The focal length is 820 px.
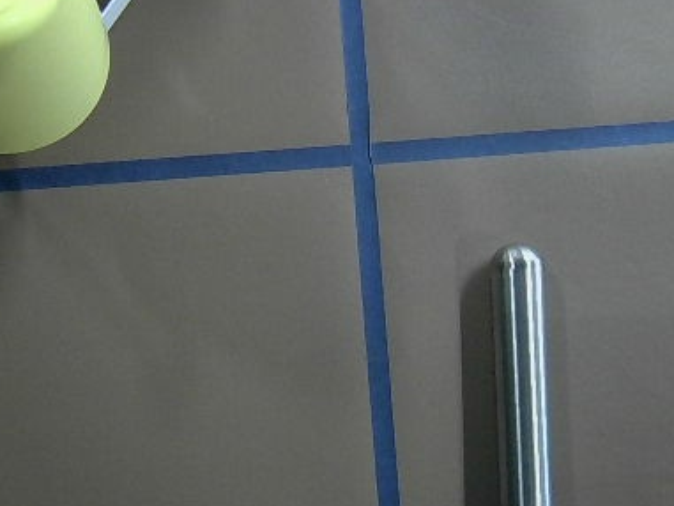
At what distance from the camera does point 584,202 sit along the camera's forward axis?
0.374 m

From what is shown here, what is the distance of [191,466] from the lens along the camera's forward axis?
1.192 feet

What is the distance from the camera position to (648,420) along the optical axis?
37.0 centimetres

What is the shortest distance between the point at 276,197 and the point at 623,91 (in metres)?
0.164

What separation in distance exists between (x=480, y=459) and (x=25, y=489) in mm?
203

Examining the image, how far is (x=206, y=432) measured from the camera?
364 mm

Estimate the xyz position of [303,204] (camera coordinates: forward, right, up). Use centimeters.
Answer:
(37.1, -1.5, 2.2)

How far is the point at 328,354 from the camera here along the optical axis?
0.368 m

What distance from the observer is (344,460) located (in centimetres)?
36.6

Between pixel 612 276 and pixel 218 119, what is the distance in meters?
0.192

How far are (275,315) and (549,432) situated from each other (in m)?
0.131

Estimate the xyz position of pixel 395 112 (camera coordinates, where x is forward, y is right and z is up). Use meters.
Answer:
(0.374, 0.026, 0.063)

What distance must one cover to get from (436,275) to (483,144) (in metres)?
0.063

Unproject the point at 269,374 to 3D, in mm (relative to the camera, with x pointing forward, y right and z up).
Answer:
(366, -30, -54)

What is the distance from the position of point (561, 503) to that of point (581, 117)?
17.5 centimetres

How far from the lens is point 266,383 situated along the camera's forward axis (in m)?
0.366

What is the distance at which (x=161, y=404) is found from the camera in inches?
14.34

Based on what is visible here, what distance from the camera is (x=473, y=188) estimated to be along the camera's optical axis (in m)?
0.373
